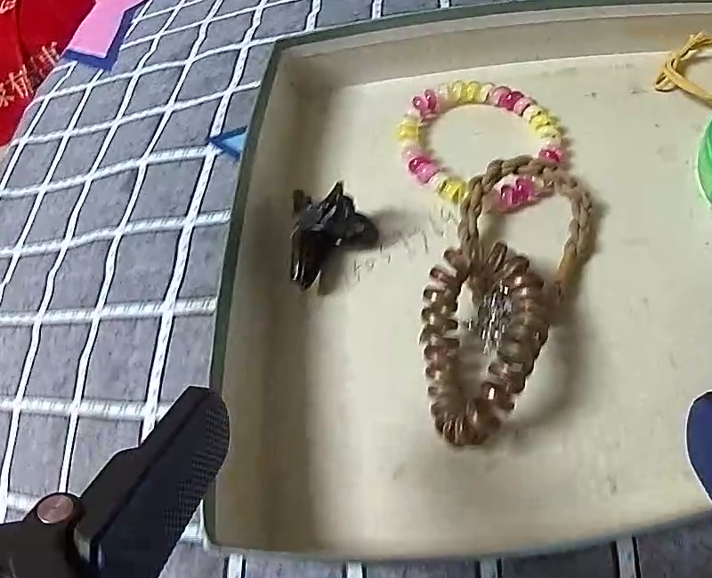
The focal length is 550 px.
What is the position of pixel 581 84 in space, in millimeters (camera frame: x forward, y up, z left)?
(215, 90, -98)

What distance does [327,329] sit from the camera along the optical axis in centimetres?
18.6

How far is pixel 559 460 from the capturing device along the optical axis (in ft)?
0.479

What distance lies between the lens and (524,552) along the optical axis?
0.137 metres

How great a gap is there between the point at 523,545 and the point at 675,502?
0.045 meters

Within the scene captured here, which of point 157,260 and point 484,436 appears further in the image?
point 157,260

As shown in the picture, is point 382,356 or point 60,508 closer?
point 60,508

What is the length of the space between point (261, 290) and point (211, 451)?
0.085 m

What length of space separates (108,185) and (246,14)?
14.5cm

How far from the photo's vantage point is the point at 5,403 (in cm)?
21.1

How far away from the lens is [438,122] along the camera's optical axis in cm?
22.2

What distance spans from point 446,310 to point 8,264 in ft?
0.779

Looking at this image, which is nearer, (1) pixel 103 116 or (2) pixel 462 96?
(2) pixel 462 96

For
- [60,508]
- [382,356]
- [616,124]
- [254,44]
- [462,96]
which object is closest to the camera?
[60,508]

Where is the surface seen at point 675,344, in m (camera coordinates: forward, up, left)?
(0.151, -0.020, -0.099)

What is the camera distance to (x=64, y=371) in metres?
0.211

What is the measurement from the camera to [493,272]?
0.164 meters

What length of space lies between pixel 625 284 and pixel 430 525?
0.099 metres

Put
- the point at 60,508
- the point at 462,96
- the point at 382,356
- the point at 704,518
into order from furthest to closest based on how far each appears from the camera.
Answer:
the point at 462,96 > the point at 382,356 > the point at 704,518 > the point at 60,508

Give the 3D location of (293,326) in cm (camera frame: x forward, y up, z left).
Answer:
(18.8, -1.3, 2.2)

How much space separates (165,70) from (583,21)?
0.801 ft

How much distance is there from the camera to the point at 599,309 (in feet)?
0.539

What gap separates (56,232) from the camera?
257 millimetres
